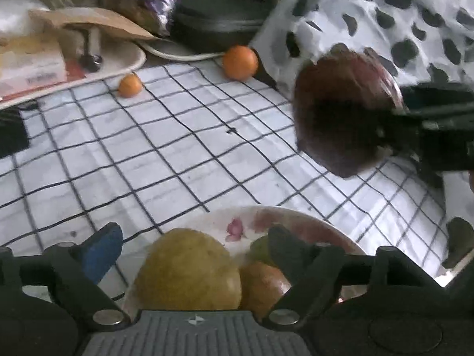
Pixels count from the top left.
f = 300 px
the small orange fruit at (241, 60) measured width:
5 centimetres.
